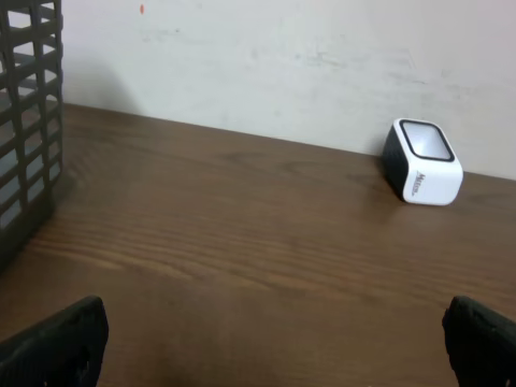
If you counted objects on each side of the photo's vertical midline, which side's count, right or left, would leave out the white scanner?
(1) left
(2) right
1
Someone sharing the camera's viewpoint is told to glance toward the white scanner. With 12 o'clock straight ahead, should they glance nearer 3 o'clock or 9 o'clock?
(1) 3 o'clock
(2) 9 o'clock
1
